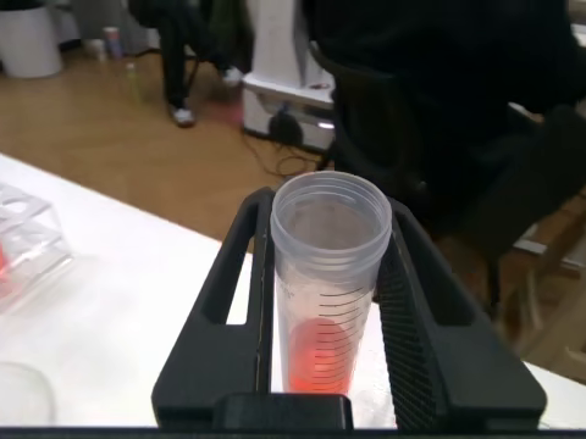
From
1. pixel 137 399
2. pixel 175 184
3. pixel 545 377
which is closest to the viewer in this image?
pixel 137 399

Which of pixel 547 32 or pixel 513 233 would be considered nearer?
pixel 547 32

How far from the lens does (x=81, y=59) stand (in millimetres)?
2946

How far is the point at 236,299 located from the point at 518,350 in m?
1.052

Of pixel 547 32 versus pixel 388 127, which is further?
pixel 388 127

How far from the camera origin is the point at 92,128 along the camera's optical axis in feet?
6.940

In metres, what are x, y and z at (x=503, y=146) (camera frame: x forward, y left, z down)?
(0.754, -0.402, -0.139)

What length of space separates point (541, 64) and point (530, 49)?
34 mm

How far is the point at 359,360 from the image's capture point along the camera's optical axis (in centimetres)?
33.1

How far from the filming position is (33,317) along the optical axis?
13.70 inches

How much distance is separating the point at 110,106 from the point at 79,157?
1.953 feet

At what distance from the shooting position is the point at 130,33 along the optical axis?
2960 mm

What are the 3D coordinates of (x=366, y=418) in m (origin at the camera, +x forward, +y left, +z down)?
(0.288, -0.054, 0.146)

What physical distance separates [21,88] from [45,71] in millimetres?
233

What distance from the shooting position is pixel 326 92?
1.908 meters

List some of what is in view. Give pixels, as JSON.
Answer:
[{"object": "tube", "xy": [326, 305]}]

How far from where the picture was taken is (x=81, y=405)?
0.291 meters

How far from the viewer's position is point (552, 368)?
3.392 feet
